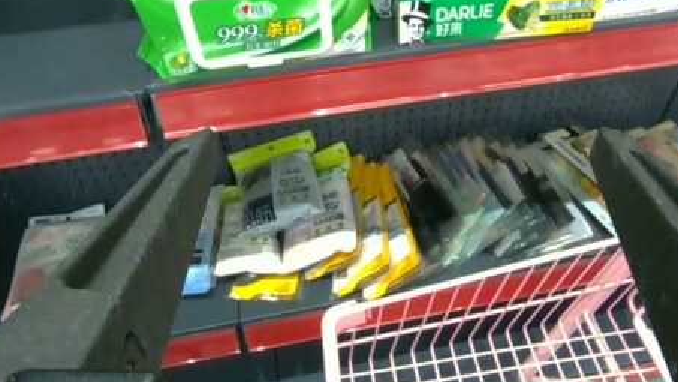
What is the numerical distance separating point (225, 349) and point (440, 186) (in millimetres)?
419

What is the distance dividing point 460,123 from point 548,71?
462 mm

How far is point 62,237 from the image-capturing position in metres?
0.820

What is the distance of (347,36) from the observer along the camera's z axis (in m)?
0.423

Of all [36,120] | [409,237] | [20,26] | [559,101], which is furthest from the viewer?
[559,101]

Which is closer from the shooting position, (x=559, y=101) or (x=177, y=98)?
(x=177, y=98)

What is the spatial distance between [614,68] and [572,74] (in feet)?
0.149

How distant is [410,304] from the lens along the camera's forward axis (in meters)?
0.742

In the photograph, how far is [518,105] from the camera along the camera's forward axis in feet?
3.014

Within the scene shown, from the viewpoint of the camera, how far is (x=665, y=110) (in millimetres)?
993

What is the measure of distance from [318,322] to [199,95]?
0.432 meters

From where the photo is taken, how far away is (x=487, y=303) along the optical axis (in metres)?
0.766

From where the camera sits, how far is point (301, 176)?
80.6cm

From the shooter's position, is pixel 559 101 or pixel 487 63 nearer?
pixel 487 63

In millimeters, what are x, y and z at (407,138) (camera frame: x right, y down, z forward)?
(129, -96, 924)

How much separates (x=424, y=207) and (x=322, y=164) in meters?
0.186

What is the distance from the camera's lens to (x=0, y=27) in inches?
21.04

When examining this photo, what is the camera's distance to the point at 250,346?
2.476ft

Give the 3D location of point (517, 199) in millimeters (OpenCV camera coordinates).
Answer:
(288, 15, 799)

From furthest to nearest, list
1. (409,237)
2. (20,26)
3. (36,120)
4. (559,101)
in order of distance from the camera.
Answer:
1. (559,101)
2. (409,237)
3. (20,26)
4. (36,120)

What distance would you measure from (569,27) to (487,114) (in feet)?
1.549

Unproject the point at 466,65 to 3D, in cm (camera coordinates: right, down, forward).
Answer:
(11.7, -11.5, 44.9)
